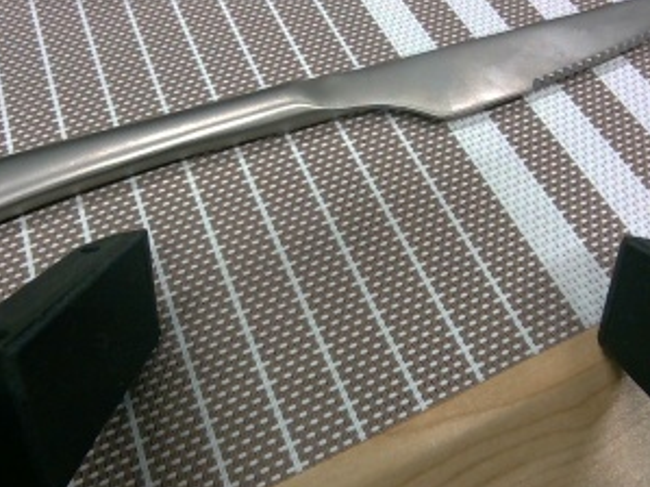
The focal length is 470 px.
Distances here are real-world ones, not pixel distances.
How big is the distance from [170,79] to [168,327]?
0.07m

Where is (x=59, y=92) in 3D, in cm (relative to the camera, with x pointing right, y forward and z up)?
(-7.0, 12.5, 4.0)

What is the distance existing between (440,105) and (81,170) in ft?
0.29

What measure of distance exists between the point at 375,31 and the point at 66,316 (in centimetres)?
10.9

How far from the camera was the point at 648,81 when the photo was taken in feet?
0.41

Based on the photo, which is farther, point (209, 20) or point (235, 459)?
point (209, 20)

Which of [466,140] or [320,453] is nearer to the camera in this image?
[320,453]

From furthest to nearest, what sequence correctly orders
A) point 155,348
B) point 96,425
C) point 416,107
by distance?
point 416,107
point 155,348
point 96,425

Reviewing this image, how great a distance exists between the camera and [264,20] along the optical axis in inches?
5.32

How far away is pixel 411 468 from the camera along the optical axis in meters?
0.09

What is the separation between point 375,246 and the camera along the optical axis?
0.10m

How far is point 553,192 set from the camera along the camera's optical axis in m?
0.11

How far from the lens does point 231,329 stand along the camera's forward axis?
9.8 centimetres

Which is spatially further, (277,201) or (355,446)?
(277,201)

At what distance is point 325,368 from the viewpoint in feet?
0.31

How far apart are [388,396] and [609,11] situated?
12.1 centimetres

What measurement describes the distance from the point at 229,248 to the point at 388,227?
36 millimetres

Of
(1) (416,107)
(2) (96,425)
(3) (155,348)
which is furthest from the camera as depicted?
(1) (416,107)

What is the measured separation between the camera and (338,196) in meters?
0.11

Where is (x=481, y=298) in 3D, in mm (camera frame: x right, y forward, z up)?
(33, 99, -12)

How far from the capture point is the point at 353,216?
0.11 metres

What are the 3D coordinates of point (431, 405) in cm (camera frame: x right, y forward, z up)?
(2.1, 9.1, -3.1)

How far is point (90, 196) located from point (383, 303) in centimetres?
7.3
